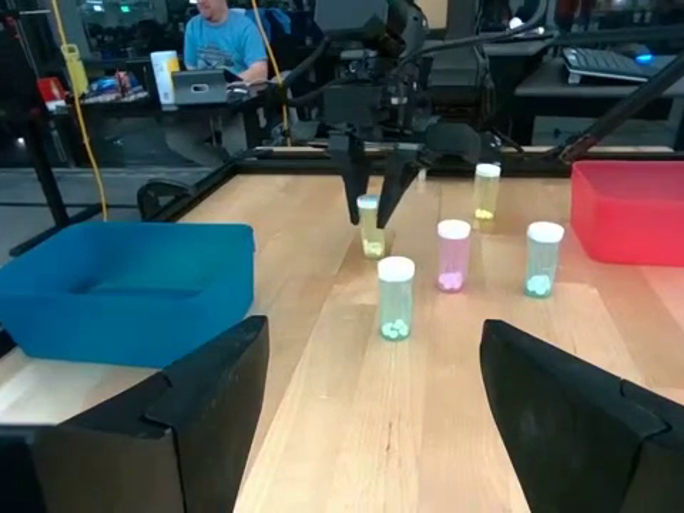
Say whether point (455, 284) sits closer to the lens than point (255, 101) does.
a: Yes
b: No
a
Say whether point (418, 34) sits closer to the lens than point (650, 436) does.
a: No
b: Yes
a
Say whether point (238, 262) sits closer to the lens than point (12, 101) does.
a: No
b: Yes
b
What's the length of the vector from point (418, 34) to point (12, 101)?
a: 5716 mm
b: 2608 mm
b
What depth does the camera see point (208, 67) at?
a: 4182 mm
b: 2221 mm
b
